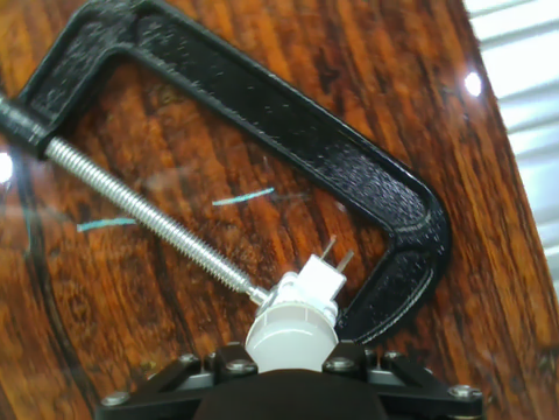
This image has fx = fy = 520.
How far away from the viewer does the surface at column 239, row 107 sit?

0.347 meters

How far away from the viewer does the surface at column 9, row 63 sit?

0.368 meters

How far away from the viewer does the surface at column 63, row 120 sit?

0.347 meters

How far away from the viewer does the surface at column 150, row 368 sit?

0.372 meters

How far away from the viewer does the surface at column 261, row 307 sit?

0.337 meters

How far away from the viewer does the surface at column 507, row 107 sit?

0.347 meters

